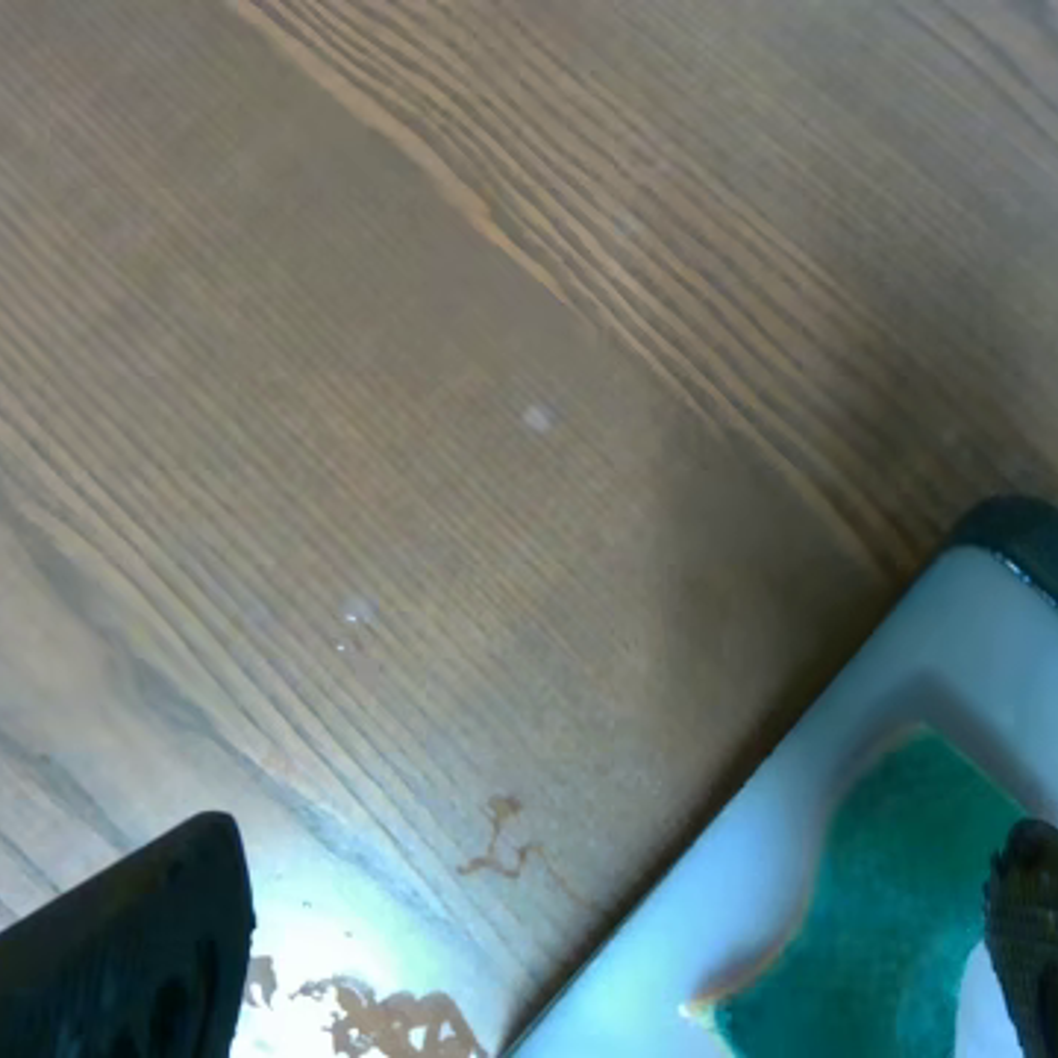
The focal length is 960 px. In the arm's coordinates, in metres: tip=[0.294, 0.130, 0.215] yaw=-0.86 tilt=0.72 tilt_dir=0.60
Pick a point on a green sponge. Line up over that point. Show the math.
Green sponge: at (853, 994)
Where the gripper would land: (552, 811)
Error right in the picture: about 0.087 m
Error up in the picture: about -0.050 m
Picture right, in the arm's axes = (cos(yaw), sin(yaw)) = (cos(-0.86), sin(-0.86)) = (0.652, -0.758)
Picture up, in the arm's axes = (-sin(yaw), cos(yaw)) = (0.758, 0.652)
Move = error right * picture right + error up * picture up = 0.087 * (0.652, -0.758) + (-0.050) * (0.758, 0.652) = (0.019, -0.099) m
New position = tip + move = (0.294, 0.130) + (0.019, -0.099) = (0.313, 0.031) m
Length of the move = sqrt(0.019^2 + (-0.099)^2) = 0.101 m
Already lined up (within 0.02 m)? 0.101 >= 0.02, so no
